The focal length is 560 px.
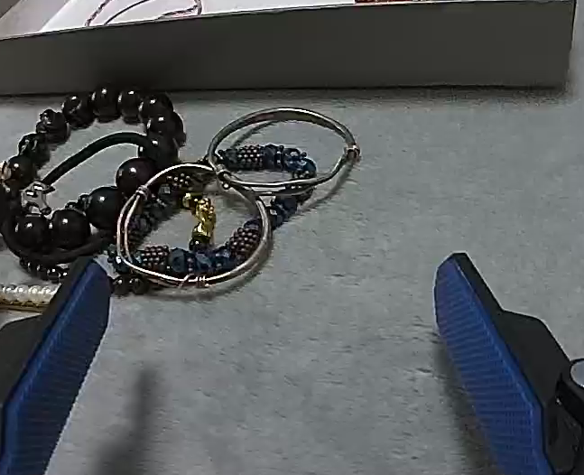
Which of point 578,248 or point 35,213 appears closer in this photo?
point 578,248

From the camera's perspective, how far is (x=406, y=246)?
158 millimetres

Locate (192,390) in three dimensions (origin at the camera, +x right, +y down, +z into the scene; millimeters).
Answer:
(-25, 41, 142)

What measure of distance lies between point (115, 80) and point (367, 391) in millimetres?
171

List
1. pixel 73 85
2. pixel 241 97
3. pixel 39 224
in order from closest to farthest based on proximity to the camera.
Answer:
1. pixel 39 224
2. pixel 241 97
3. pixel 73 85

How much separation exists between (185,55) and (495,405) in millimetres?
175

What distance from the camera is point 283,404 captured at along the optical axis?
5.32 inches

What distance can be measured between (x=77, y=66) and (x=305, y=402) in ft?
0.580

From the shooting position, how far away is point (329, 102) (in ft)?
0.672

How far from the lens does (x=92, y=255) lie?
7.04 inches

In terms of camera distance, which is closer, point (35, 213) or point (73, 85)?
point (35, 213)

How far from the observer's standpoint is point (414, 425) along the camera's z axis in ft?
0.410

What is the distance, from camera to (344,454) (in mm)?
124

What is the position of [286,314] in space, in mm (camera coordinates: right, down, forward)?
(-1, 21, 152)

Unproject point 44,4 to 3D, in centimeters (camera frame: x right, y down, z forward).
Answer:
(-15.7, -14.2, 30.1)

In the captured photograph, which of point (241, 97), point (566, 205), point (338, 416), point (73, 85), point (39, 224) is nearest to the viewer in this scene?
point (338, 416)

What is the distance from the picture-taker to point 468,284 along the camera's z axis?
4.21 inches

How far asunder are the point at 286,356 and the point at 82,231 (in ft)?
0.266

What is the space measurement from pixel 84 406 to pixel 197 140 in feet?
0.355

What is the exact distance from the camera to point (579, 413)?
0.073 meters

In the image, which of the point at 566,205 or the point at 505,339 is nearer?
the point at 505,339

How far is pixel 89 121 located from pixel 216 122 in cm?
6.3

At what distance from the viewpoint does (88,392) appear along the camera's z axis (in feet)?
0.478
